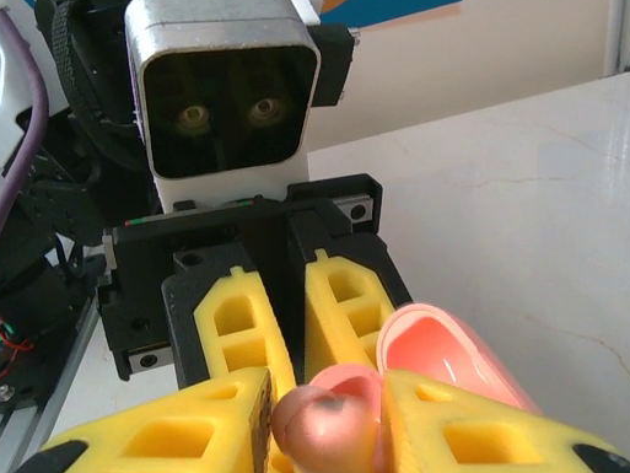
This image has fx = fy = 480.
**Question:** Which is closer to where the photo was taken from, pixel 403,9 or pixel 227,355?
**Answer:** pixel 227,355

**Question:** Which is closer to where the photo was taken from, pixel 170,252 or pixel 419,7?
**Answer:** pixel 170,252

**Question:** Which is closer to where the photo was taken from, pixel 23,256 or pixel 575,59?
**Answer:** pixel 23,256

**Question:** How far back from the lens is pixel 597,372? Use mm.
**Answer:** 305 mm

